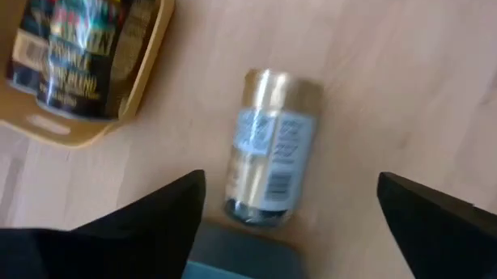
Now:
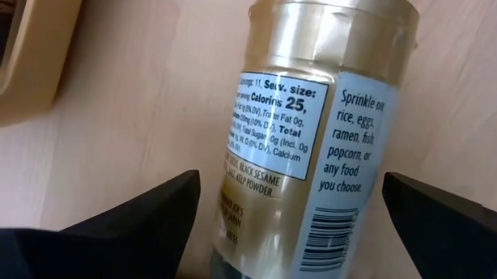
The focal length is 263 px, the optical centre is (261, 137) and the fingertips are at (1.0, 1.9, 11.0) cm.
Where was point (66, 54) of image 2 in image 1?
[145, 89]
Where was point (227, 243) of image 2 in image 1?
[232, 189]
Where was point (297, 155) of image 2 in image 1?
[262, 147]
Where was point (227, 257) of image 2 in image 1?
[231, 196]
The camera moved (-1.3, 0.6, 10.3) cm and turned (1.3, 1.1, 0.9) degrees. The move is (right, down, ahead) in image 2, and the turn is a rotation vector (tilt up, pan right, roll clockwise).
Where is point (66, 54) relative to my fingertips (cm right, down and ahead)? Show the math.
In image 1: (145, 89)
Lens distortion: small
With the camera's turn undone = (145, 89) rotated by (-1.3, -1.1, -0.9) degrees = (139, 97)
Parallax in x = 139 - 66 = 73 px
Pixels from centre = 139 - 261 = -122 px
Depth = (focal length × move right - pixels from centre × move ahead) / parallax = (263 × (-1.3) - (-122) × 10.3) / 73 = (-341.9 - (-1256.6)) / 73 = 914.7 / 73 = 12.5 cm
Right of the camera ≈ -9.4 cm
Down from the camera ≈ -4.1 cm
From the fingertips = (right, down, depth) - fingertips = (-9.4, -4.1, 12.5) - (1.0, 1.9, 11.0) = (-10.4, -6.0, 1.5) cm
Between the fingers? no
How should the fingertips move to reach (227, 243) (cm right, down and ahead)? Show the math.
In image 1: (232, 189)
Lens distortion: small
With the camera's turn undone = (232, 189) rotated by (-1.3, -1.1, -0.9) degrees = (228, 196)
Parallax in y = 196 - 243 = -47 px
Pixels from centre = 196 - 137 = 59 px
Depth = (focal length × move down - pixels from centre × move ahead) / parallax = (263 × 0.6 - 59 × 10.3) / (-47) = (157.8 - 607.7) / (-47) = -449.9 / (-47) = 9.6 cm
Right of the camera = (x - centre x) × depth / focal length = (227 - 261) × 9.6 / 263 = -1.2 cm
Down from the camera = (y - centre y) × depth / focal length = (243 - 137) × 9.6 / 263 = 3.9 cm
From the fingertips = (right, down, depth) - fingertips = (-1.2, 3.9, 9.6) - (1.0, 1.9, 11.0) = (-2.2, 2.0, -1.4) cm
Between the fingers? maybe
